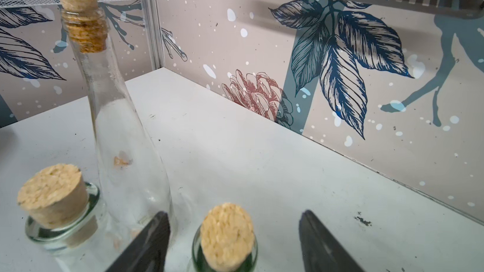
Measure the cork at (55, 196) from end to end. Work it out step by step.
True span ≈ 2.6 cm
Edges: (39, 172), (72, 222)
Span in pixels = √((72 - 39)² + (222 - 172)²) = 60 px
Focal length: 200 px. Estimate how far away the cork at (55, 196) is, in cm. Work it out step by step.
Depth = focal length × true span / span in pixels = 200 × 2.6 / 60 = 8.7 cm
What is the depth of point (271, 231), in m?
0.346
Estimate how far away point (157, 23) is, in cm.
76.6
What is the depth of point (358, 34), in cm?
41.7
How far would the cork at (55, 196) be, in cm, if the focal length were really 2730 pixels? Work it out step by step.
Depth = focal length × true span / span in pixels = 2730 × 2.6 / 60 = 118.3 cm
